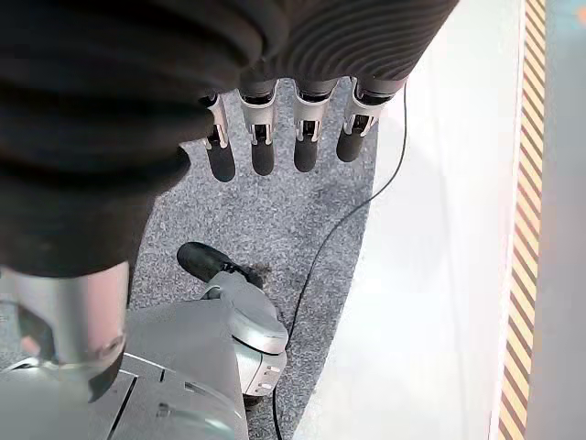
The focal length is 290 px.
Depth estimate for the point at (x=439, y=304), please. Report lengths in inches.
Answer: 29.0 inches.
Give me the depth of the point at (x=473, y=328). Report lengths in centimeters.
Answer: 74.7 centimeters.
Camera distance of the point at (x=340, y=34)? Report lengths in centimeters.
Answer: 7.1 centimeters.
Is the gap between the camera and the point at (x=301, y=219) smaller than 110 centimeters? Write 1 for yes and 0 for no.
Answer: 1
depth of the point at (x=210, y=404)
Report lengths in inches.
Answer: 6.8 inches.
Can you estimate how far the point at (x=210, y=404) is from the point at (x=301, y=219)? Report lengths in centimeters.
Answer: 54.9 centimeters.
